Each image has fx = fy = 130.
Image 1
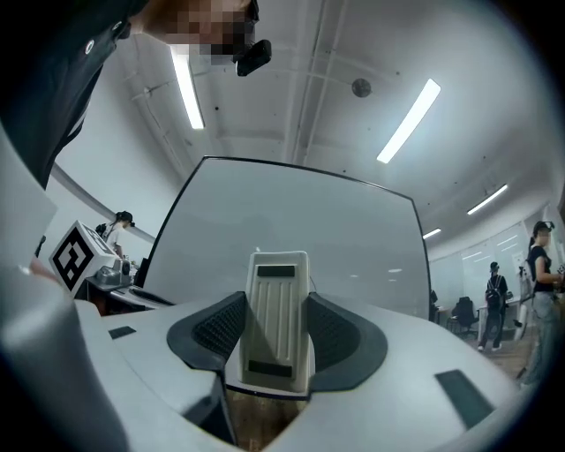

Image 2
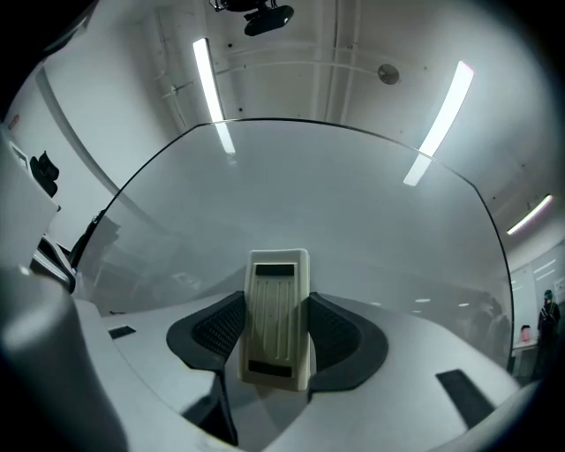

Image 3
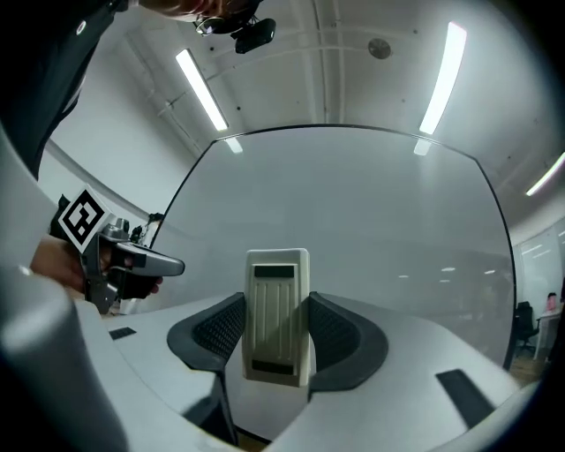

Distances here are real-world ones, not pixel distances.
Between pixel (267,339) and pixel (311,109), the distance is 238.6 cm.
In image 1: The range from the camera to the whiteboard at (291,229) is 48.0 cm.
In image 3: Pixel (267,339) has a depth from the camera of 8.4 cm.
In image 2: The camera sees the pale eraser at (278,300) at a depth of 9.4 cm.
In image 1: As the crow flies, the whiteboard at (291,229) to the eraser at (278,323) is 39.4 cm.
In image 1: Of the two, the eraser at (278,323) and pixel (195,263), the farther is pixel (195,263).
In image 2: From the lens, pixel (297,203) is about 18.0 cm away.
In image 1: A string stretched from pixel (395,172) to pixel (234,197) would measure 335.0 cm.
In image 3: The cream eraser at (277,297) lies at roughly 9.4 cm from the camera.
